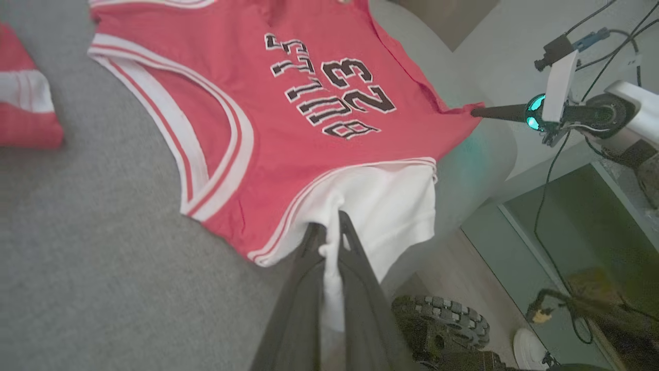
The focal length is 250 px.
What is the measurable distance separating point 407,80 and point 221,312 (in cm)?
39.4

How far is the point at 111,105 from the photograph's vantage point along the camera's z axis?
177 millimetres

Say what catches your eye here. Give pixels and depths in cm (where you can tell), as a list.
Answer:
- tyre [443, 320]: 47.2 cm
- dark point [484, 111]

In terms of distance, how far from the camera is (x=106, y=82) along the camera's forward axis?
0.595 ft

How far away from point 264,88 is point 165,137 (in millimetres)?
102

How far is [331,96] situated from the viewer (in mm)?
282

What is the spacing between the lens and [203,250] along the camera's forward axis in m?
0.171

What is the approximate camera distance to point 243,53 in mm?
249

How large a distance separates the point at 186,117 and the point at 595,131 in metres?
0.447

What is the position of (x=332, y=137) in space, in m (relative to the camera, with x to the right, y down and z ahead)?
(0.002, -0.058, 0.250)

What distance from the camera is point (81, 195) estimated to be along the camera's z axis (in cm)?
14.8

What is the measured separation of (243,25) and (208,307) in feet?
0.894

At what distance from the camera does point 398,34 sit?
484mm

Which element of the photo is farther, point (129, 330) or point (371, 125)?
point (371, 125)

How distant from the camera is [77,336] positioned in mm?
127

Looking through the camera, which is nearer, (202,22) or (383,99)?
(202,22)

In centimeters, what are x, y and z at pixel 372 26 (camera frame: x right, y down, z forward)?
(7.2, -29.0, 42.1)

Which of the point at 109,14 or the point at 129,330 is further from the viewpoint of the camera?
the point at 109,14
